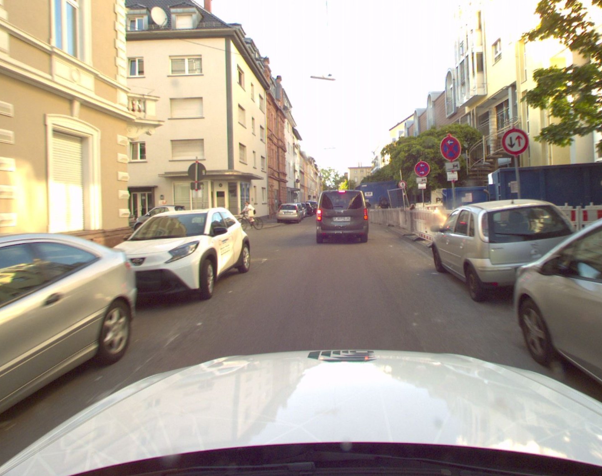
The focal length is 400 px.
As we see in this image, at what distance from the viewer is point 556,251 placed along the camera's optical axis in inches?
130

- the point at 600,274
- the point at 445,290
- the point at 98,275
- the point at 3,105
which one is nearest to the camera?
the point at 600,274

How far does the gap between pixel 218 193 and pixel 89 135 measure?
21111 millimetres

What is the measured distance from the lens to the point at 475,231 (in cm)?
572

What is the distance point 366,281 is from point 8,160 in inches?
286

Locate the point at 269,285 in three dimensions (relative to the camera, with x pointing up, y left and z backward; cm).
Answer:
(-84, 54, -766)

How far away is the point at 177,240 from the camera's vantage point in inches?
269

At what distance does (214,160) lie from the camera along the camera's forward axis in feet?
86.5

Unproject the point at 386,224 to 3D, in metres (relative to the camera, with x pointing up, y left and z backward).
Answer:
(0.77, -4.74, -21.84)

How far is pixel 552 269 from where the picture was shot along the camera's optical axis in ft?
10.2

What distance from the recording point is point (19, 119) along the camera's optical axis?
854 centimetres

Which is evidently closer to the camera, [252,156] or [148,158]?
[148,158]

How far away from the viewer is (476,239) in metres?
5.74

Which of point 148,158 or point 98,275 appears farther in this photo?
point 148,158

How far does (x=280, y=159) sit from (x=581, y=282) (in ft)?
145

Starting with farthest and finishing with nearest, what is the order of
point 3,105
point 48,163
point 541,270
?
point 48,163 > point 3,105 > point 541,270

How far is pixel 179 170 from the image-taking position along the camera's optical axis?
87.2 feet

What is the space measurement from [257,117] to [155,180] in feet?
36.8

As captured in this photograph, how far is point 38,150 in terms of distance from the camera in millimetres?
9060

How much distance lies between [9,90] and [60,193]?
8.67 ft

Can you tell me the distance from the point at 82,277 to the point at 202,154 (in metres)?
23.8

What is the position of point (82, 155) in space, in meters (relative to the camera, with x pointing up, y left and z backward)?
(2.17, 5.67, -10.96)
